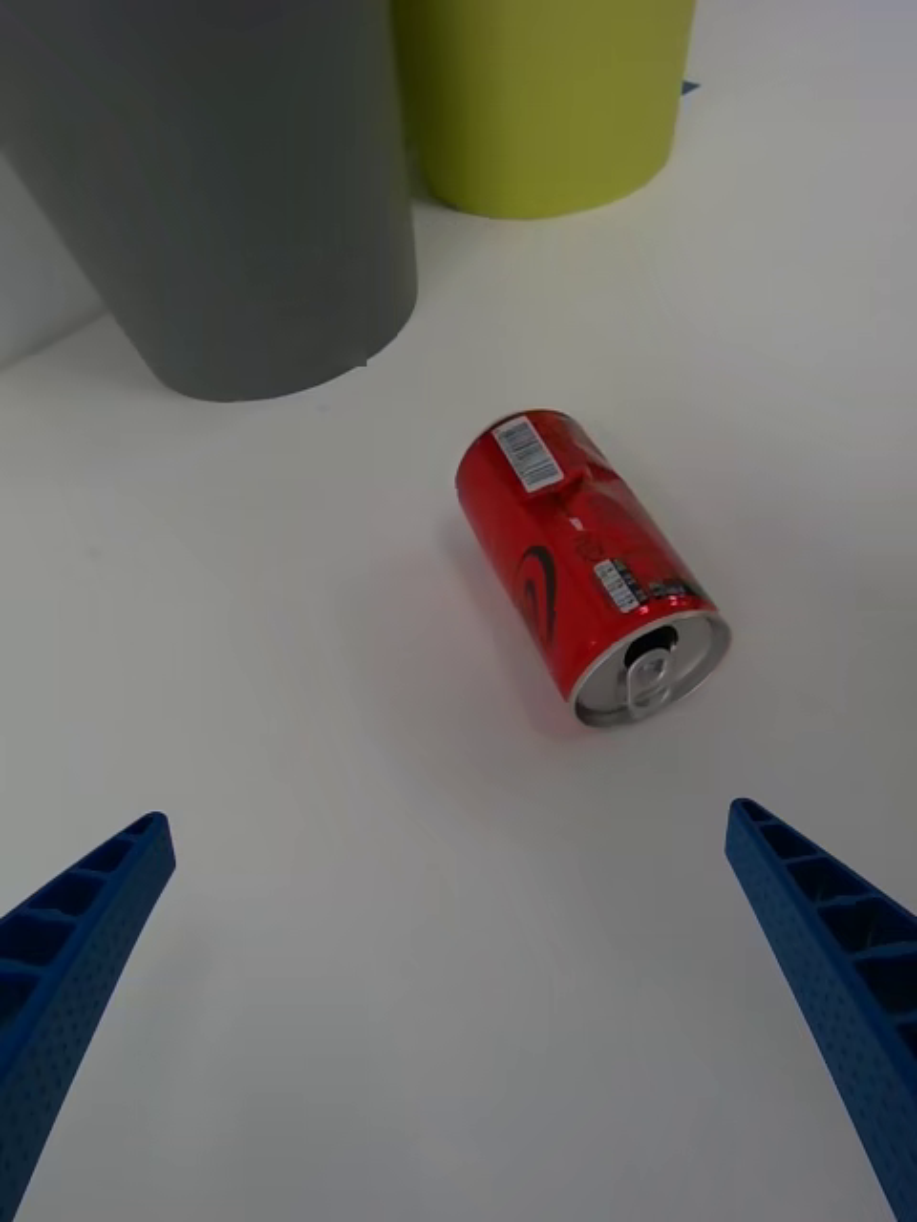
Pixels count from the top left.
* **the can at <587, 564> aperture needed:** 51 millimeters
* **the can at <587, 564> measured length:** 112 millimeters
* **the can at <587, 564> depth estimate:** 220 millimeters
